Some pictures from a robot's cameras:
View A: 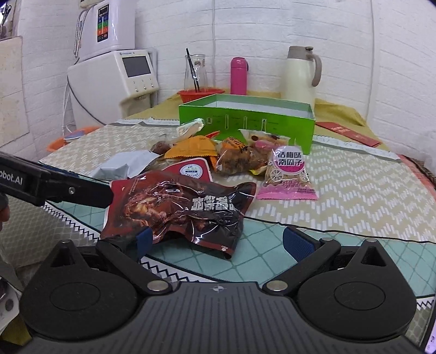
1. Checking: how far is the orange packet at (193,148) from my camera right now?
0.278 meters
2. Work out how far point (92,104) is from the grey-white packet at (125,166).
0.767 meters
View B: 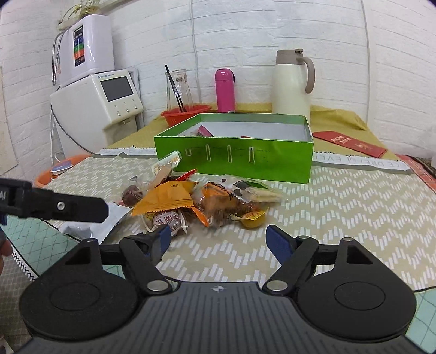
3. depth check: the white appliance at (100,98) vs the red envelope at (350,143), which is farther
the white appliance
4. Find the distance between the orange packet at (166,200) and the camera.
0.225 meters
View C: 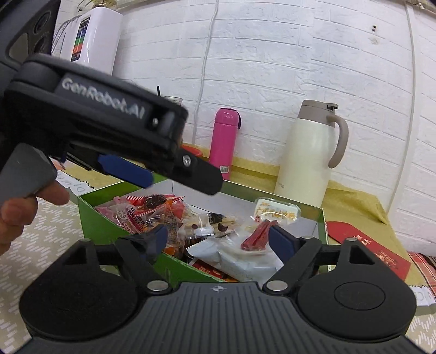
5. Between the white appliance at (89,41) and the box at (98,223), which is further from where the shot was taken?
the white appliance
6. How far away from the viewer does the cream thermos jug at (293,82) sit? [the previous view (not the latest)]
0.540 meters
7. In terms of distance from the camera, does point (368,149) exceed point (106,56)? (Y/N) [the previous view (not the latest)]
N
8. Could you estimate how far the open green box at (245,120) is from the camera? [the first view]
0.368 meters
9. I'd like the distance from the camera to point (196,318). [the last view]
0.041 meters
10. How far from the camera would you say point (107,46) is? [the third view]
0.545 meters
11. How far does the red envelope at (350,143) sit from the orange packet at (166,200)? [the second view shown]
0.477 meters
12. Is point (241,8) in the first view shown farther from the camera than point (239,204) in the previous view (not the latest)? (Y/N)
Y
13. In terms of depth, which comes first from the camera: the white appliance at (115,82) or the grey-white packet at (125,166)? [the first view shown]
the grey-white packet
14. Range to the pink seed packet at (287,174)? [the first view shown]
0.240 meters
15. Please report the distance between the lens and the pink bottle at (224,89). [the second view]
0.645 meters
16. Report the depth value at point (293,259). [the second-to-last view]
0.073 meters
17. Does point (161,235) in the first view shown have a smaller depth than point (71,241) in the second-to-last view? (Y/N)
Y
